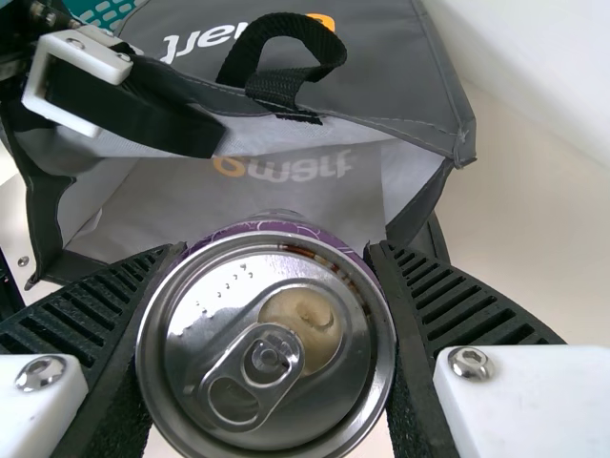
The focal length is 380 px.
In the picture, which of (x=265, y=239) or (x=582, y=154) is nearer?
(x=265, y=239)

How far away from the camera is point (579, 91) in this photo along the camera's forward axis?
361mm

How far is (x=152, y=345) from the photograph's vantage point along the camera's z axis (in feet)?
0.266

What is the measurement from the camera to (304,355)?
3.08 inches

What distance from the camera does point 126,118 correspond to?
18.7 centimetres

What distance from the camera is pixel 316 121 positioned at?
8.72 inches

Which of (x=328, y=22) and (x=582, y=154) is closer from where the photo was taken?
(x=328, y=22)

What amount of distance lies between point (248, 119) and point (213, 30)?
14.3 cm

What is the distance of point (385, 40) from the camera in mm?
273

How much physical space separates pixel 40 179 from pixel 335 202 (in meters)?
0.254

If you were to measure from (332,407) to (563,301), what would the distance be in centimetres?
36.4

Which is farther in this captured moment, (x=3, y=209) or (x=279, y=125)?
(x=3, y=209)

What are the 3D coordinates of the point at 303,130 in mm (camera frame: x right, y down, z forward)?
(-1, -61, 232)

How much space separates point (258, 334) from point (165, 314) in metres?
0.022

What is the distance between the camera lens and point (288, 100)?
0.666 ft

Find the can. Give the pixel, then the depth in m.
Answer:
[267, 344], 0.079 m

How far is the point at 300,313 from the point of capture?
83 mm

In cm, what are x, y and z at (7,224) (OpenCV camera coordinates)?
(-40.3, -0.5, 50.0)
